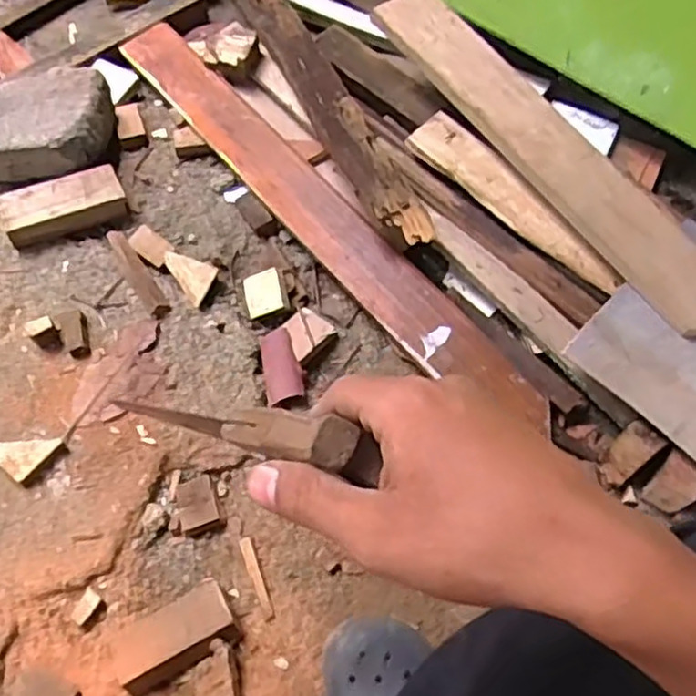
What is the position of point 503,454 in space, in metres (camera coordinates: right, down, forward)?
(0.052, 0.036, 0.239)

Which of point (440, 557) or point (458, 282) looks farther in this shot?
point (458, 282)

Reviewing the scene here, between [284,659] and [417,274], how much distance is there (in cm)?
46.6

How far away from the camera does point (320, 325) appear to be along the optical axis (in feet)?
2.945

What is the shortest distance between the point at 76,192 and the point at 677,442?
31.06 inches

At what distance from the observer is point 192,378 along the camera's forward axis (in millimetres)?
861

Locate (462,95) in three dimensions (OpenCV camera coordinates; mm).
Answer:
(147, -326, 916)

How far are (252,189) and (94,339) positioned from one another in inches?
11.27

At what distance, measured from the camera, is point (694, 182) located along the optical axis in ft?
3.200

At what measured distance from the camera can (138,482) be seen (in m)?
0.800

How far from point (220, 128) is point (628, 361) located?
62.3 cm

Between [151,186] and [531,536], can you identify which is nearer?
[531,536]

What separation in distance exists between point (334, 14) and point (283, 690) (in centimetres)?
94.2

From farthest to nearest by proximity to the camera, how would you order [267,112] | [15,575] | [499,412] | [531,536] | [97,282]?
[267,112] → [97,282] → [15,575] → [499,412] → [531,536]

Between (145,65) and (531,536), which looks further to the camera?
(145,65)

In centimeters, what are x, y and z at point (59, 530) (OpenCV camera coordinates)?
(-31.1, 19.7, 76.7)

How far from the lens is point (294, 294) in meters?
0.924

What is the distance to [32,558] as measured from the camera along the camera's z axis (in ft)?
2.472

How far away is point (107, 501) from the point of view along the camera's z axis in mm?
787

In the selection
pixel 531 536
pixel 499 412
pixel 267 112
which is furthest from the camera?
pixel 267 112

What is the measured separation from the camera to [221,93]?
102.3 cm

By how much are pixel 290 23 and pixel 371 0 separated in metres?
0.149

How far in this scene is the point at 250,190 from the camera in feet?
3.152
